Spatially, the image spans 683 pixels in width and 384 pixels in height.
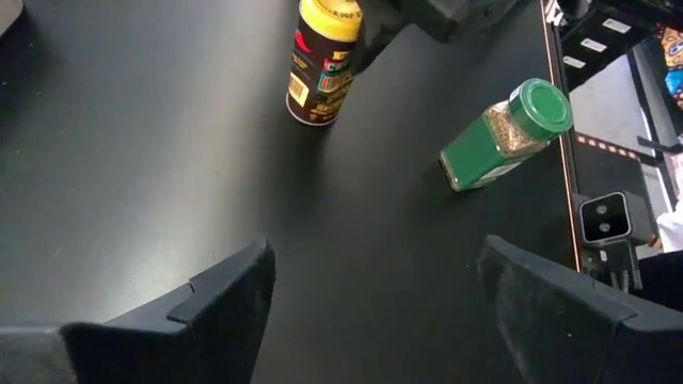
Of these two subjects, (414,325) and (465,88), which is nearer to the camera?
(414,325)

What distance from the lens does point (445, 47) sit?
39.8cm

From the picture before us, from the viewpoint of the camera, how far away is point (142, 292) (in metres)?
0.22

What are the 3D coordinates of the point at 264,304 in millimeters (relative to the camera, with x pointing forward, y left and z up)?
(92, 22, -29)

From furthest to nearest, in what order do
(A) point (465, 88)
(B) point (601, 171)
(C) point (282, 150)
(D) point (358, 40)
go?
(B) point (601, 171) > (A) point (465, 88) > (C) point (282, 150) > (D) point (358, 40)

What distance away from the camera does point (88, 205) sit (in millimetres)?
233

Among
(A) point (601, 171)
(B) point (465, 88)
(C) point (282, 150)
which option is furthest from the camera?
(A) point (601, 171)

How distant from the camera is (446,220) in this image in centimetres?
31.0

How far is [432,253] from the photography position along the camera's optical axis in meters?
0.29

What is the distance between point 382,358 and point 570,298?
8.16 inches

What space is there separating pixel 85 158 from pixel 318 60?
180 mm

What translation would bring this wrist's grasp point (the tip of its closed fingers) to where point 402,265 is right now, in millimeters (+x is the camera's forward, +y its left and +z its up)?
(172, -37, -38)

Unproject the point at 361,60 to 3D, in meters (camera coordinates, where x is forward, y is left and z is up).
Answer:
(0.225, -0.011, 0.088)

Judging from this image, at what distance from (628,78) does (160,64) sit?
8.747 ft

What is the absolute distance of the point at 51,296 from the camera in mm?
209

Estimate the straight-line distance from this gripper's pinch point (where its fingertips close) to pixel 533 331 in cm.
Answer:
4.7

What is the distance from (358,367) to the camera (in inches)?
9.56

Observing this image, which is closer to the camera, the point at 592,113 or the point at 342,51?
the point at 342,51

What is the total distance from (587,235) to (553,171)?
7.7 cm

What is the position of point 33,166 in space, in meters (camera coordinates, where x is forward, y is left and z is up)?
(0.233, 0.212, 0.019)

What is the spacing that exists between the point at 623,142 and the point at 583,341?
7.527 feet

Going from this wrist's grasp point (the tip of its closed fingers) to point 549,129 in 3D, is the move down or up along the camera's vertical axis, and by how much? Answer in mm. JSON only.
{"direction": "up", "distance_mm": 63}

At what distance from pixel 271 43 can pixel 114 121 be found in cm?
15.5

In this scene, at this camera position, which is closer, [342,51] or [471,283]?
[342,51]

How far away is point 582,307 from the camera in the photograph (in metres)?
0.07

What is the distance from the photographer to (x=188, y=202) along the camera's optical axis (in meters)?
0.25

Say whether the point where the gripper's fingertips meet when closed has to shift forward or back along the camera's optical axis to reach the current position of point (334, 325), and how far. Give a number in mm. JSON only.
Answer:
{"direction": "forward", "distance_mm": 139}
